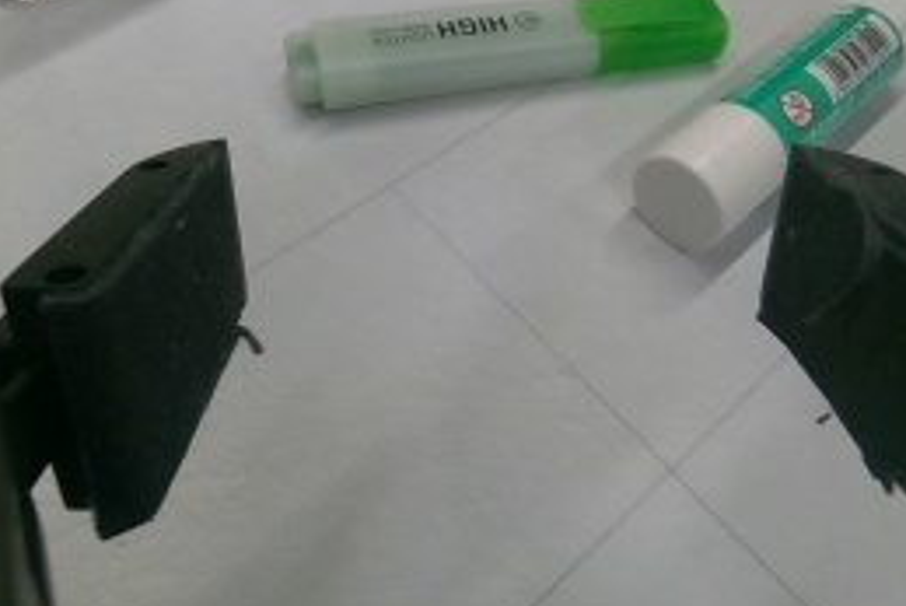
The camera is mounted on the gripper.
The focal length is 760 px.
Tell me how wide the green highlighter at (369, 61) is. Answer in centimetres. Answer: approximately 2.1 cm
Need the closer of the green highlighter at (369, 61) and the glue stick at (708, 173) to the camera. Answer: the glue stick
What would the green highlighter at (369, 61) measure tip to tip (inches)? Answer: approximately 4.7 in
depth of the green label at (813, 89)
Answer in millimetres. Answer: approximately 180 mm
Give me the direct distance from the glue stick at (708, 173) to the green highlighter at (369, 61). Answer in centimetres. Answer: approximately 8.7 cm
